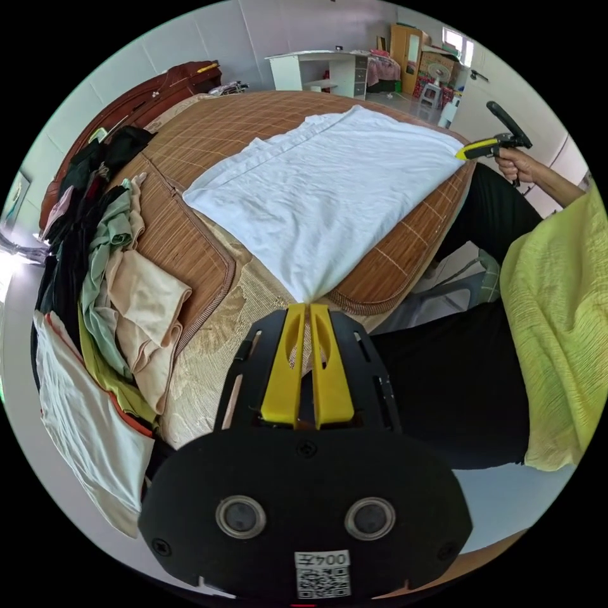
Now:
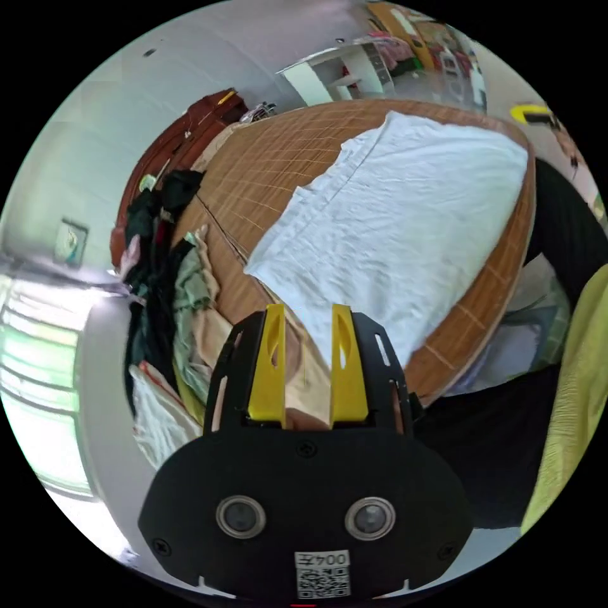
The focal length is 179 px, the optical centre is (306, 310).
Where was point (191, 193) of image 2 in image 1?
[137, 150]
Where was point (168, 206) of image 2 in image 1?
[109, 162]
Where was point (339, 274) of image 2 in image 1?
[288, 197]
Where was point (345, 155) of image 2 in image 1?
[307, 125]
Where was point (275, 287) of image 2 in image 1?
[214, 210]
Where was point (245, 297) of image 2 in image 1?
[174, 232]
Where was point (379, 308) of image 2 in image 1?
[328, 219]
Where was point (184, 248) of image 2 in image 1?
[117, 192]
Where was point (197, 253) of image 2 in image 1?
[129, 196]
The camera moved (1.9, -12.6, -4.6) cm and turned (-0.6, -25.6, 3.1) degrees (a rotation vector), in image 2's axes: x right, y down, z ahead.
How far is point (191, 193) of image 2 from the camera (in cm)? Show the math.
Match in image 1: (137, 150)
Lens distortion: too large to triangulate
Depth: about 99.5 cm
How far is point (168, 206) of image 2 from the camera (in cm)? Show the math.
Match in image 1: (109, 162)
Lens distortion: too large to triangulate
Depth: about 100.8 cm
